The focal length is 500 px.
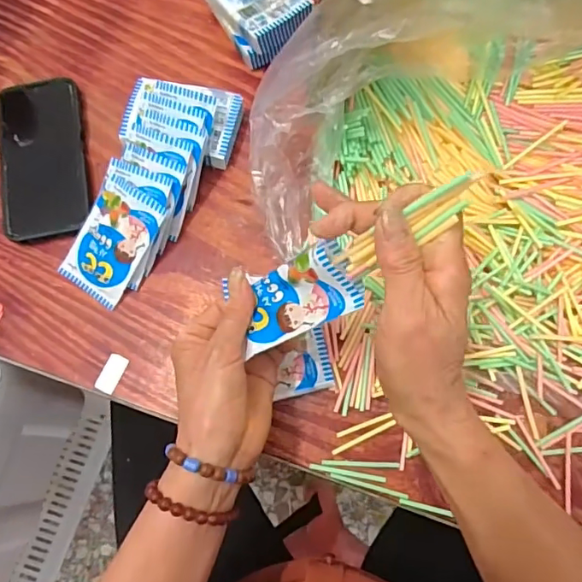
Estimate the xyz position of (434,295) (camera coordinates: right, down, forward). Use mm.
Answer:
(73, 2, 257)

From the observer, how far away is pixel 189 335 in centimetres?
35.0

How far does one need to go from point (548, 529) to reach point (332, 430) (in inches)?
6.93

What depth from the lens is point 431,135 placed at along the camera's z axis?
0.458 m

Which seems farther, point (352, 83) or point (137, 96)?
point (137, 96)

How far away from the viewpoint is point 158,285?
458 millimetres

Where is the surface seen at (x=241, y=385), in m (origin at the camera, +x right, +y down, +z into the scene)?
(-0.032, 0.061, 0.328)

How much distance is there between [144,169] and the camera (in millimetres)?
447

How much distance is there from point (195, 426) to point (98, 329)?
177 millimetres

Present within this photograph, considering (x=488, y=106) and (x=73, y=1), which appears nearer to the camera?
(x=488, y=106)

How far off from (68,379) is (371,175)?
32.0 cm

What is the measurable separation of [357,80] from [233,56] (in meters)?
0.193

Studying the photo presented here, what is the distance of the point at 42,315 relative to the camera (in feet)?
1.471

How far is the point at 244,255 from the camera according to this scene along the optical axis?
18.39 inches

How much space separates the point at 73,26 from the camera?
542mm

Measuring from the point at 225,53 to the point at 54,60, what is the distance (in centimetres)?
17.9

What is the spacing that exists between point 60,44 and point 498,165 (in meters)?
0.460

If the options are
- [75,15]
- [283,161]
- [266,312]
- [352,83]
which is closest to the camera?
[266,312]

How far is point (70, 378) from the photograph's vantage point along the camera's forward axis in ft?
1.430

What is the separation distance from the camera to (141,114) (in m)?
0.460

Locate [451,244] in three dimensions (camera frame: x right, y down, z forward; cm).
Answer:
(8.2, -2.4, 26.0)

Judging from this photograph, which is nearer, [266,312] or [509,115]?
[266,312]

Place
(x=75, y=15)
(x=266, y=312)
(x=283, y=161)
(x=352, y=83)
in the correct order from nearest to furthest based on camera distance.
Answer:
(x=266, y=312)
(x=352, y=83)
(x=283, y=161)
(x=75, y=15)
